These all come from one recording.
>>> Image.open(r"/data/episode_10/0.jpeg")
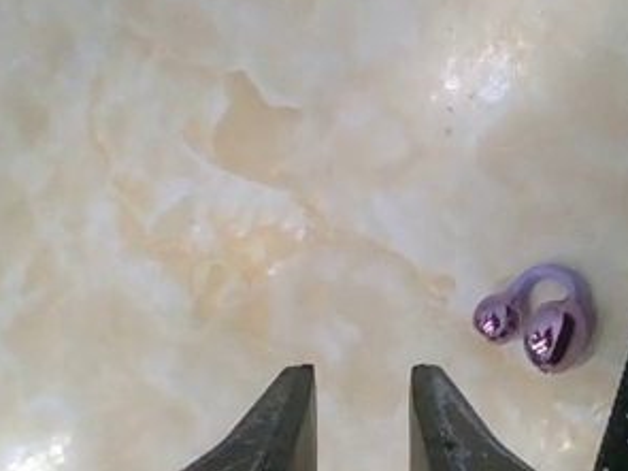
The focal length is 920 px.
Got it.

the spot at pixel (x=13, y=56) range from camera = 34.7cm.
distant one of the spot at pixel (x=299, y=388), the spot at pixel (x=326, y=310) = The spot at pixel (x=326, y=310).
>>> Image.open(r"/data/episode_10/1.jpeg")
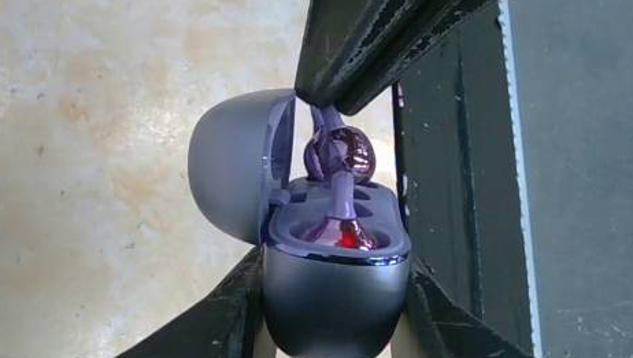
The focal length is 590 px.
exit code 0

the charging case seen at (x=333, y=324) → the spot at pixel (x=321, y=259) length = 1.2cm.
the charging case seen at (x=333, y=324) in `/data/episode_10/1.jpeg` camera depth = 10.3cm.
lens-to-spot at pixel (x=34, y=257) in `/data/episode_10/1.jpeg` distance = 27.2cm.
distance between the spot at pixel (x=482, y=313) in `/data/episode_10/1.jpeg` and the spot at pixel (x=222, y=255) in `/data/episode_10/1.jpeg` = 19.9cm.
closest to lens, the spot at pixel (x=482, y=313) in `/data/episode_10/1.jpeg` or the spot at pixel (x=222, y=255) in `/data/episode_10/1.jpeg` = The spot at pixel (x=222, y=255) in `/data/episode_10/1.jpeg`.
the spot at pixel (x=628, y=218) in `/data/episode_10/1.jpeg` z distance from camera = 54.5cm.
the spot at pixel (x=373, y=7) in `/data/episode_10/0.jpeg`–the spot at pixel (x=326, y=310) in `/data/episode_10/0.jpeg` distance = 8.9cm.
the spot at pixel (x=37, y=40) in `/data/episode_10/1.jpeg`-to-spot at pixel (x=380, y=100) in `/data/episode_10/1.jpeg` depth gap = 11.7cm.
